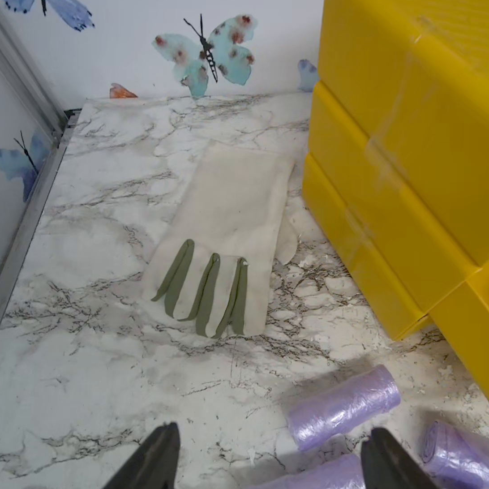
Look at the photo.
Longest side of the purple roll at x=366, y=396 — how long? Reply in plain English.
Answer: The estimated length of the purple roll at x=366, y=396 is 10.2 centimetres.
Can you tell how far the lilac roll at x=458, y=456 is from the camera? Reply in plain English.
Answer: From the viewpoint of this photo, the lilac roll at x=458, y=456 is 24.3 centimetres away.
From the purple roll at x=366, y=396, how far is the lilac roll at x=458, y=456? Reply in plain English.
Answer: A string stretched from the purple roll at x=366, y=396 to the lilac roll at x=458, y=456 would measure 8.0 centimetres.
